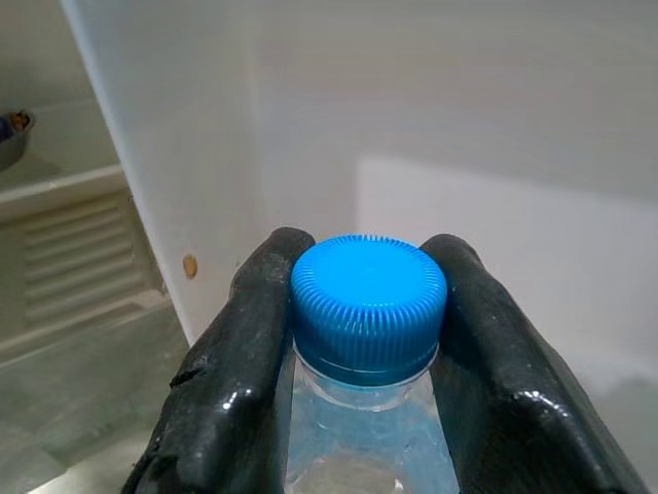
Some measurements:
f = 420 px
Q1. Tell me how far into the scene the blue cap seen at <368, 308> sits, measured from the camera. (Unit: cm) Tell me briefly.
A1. 7.0 centimetres or so.

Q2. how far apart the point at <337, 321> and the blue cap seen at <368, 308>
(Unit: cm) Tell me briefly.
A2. Looks like 0.6 centimetres.

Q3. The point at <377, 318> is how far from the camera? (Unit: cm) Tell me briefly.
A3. It's 6.9 centimetres away.

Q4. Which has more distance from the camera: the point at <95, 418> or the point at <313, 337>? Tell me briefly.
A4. The point at <95, 418> lies farther out.

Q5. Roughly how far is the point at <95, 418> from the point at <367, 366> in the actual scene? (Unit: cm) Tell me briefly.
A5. The distance is about 62.7 centimetres.

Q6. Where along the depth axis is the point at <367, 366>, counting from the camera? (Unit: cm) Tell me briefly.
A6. Close to 7.2 centimetres.

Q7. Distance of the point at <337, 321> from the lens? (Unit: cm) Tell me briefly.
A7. It's about 7.0 centimetres away.

